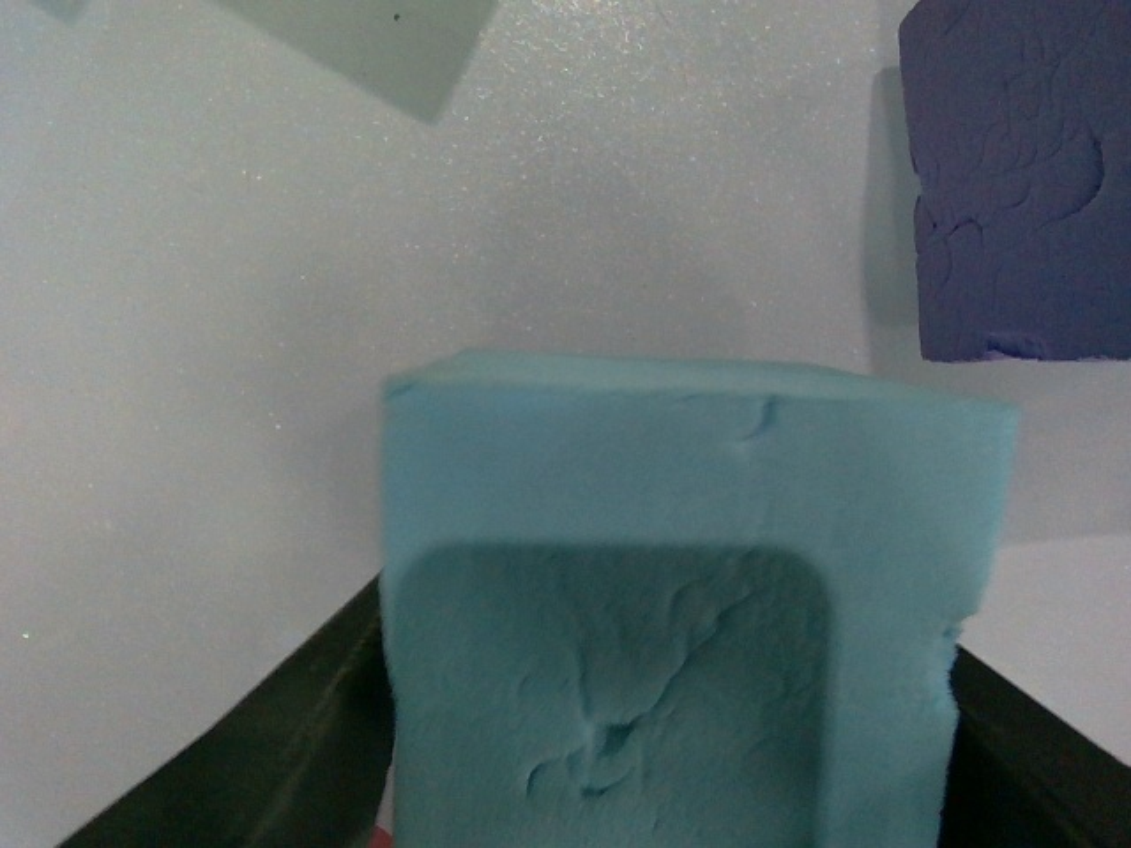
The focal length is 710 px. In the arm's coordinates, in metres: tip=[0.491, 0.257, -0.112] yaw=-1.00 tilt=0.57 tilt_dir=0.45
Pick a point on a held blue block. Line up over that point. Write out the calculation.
Held blue block: pixel (698, 619)
Going straight down, the gripper lands at: (621, 590)
Offset right in the image ~ 0.001 m
Offset up in the image ~ 0.004 m
Image right, in the arm's axes = (cos(yaw), sin(yaw)) = (cos(-1.00), sin(-1.00)) = (0.540, -0.841)
Image up, in the arm's axes = (-sin(yaw), cos(yaw)) = (0.841, 0.540)
Move = offset right * image right + offset up * image up = 0.001 * (0.540, -0.841) + 0.004 * (0.841, 0.540) = (0.004, 0.001) m
Goal = tip + move = (0.491, 0.257) + (0.004, 0.001) = (0.495, 0.258) m
Distance to move = sqrt(0.004**2 + 0.001**2) = 0.004 m
Lined up already (within 0.02 m)? 0.004 < 0.02, so yes
